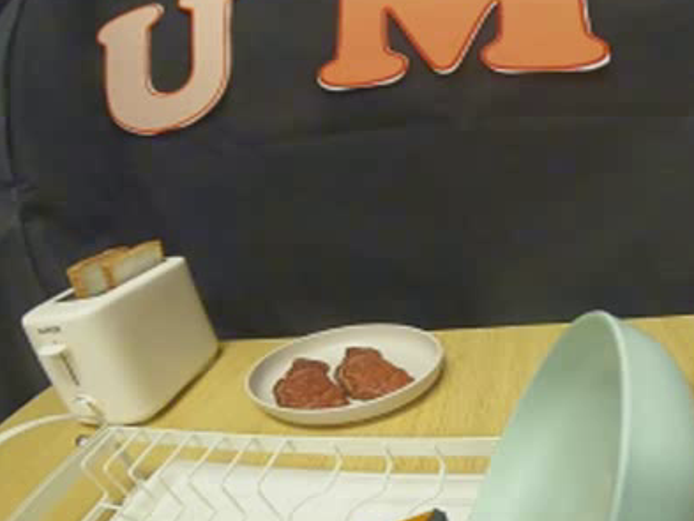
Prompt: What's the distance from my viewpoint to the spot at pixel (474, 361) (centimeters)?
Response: approximately 56.9 cm

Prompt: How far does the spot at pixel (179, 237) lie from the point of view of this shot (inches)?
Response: approximately 33.8 in

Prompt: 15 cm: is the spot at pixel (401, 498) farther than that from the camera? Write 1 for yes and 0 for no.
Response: 1

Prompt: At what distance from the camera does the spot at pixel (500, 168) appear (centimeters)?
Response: approximately 66.5 cm

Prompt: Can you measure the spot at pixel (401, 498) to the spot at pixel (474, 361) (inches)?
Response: approximately 9.7 in

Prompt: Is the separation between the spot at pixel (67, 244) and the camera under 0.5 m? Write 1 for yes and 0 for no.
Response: 0

